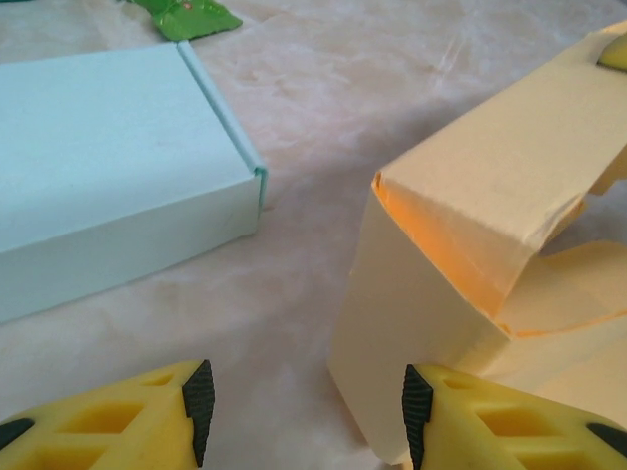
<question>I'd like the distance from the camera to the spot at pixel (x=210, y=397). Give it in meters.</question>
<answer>0.092</answer>
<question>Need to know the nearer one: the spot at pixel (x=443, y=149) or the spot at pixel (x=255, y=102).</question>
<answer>spot at pixel (x=443, y=149)</answer>
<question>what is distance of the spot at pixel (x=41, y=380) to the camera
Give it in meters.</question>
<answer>0.144</answer>
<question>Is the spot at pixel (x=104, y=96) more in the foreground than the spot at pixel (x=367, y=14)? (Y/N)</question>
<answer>Y</answer>
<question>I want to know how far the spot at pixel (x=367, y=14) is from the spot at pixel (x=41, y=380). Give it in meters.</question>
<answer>0.363</answer>
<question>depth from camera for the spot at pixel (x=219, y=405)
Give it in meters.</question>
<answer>0.153</answer>
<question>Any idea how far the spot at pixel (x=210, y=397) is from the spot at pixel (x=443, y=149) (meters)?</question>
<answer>0.085</answer>
